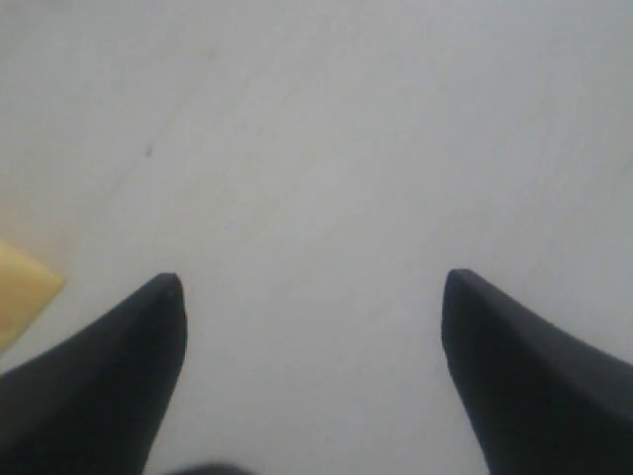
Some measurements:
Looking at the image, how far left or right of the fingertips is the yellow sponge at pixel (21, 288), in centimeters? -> 10 left
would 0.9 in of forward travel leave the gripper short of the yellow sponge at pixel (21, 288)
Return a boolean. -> True
